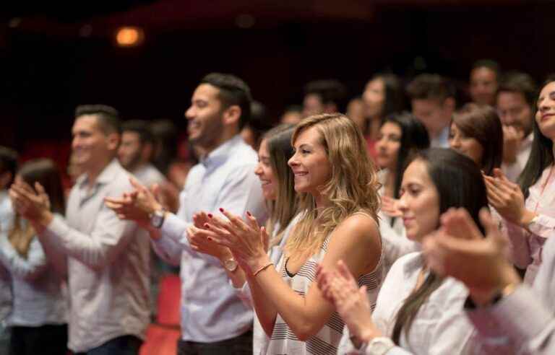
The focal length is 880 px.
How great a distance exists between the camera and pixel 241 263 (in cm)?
245

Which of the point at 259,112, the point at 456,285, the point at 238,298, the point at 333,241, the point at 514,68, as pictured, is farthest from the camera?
the point at 514,68

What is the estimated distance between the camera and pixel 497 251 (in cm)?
161

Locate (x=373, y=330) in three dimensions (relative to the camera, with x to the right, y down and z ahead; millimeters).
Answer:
(216, 343, 1974)

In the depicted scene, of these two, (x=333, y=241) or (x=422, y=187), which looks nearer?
(x=422, y=187)

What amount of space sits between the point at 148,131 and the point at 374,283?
4.07 m

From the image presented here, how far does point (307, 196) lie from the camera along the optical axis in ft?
9.16

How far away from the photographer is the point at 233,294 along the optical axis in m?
3.43

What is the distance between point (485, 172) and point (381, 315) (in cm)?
127

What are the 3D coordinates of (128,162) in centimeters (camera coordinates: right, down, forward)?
(-102, -10, 606)

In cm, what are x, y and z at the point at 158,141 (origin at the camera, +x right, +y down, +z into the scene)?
(-97, -30, 722)

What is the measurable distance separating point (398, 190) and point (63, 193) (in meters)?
1.72

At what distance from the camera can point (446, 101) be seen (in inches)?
204

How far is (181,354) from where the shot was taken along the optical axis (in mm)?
3566

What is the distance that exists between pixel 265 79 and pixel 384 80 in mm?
3985

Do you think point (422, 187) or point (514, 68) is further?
point (514, 68)

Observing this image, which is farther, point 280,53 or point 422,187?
point 280,53

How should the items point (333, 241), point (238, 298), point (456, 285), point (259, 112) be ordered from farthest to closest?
point (259, 112) > point (238, 298) > point (333, 241) > point (456, 285)

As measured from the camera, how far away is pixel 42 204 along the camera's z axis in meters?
3.69

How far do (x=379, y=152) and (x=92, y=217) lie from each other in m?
1.31

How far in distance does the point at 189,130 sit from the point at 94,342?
0.99 metres

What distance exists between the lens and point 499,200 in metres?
2.65

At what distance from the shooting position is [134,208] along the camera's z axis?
11.2ft
